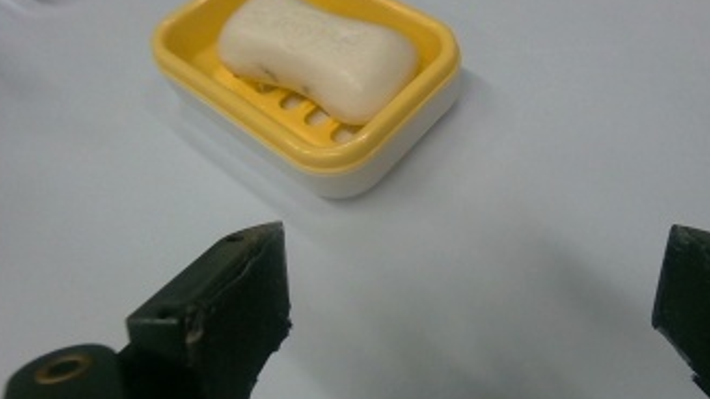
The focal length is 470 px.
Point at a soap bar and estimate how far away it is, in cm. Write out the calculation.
Location: (324, 54)
Edges: (300, 91), (333, 16)
Size in the image = sqrt((333 - 300)^2 + (91 - 16)^2) = 82 px
Real size: about 3.6 cm
Distance = focal length * real size / size in the image = 470 * 3.6 / 82 = 20.6 cm
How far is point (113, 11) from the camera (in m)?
0.285
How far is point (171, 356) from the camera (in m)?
0.064
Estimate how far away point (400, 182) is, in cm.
21.8
